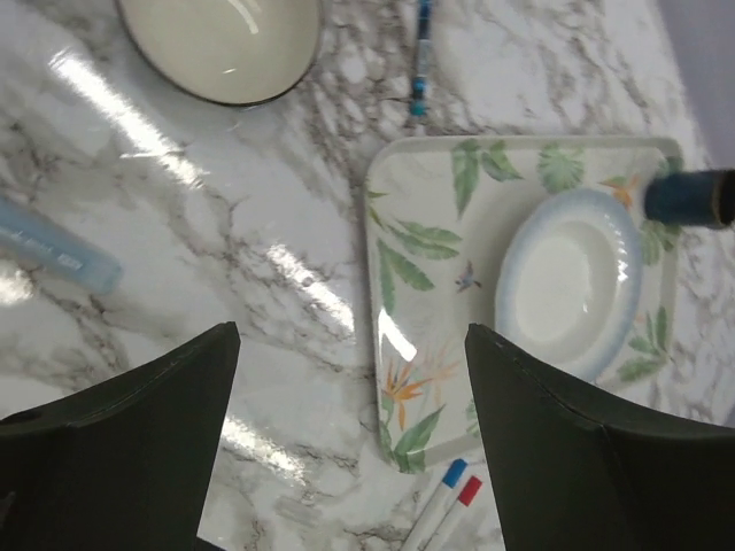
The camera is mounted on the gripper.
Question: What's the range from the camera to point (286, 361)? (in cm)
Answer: 36.6 cm.

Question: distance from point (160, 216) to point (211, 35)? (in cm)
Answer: 12.2 cm.

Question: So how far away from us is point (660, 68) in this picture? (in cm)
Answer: 53.1 cm.

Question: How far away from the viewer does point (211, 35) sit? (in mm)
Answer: 281 mm.

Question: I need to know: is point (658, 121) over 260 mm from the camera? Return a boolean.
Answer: True

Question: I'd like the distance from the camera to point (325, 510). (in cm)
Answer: 40.4 cm.

